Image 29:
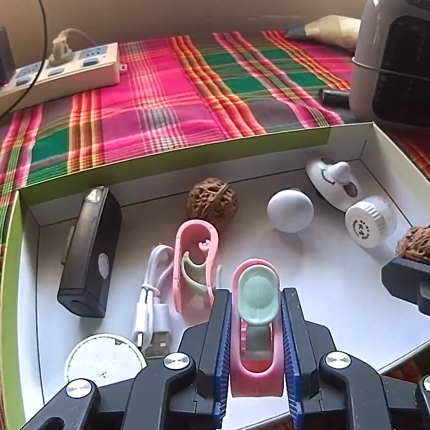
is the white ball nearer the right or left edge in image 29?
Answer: right
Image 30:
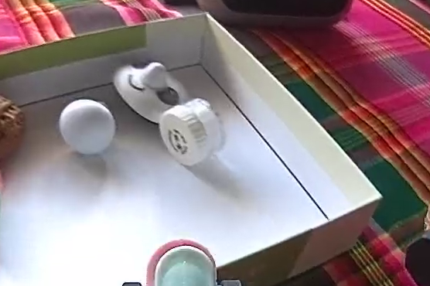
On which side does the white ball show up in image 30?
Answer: left
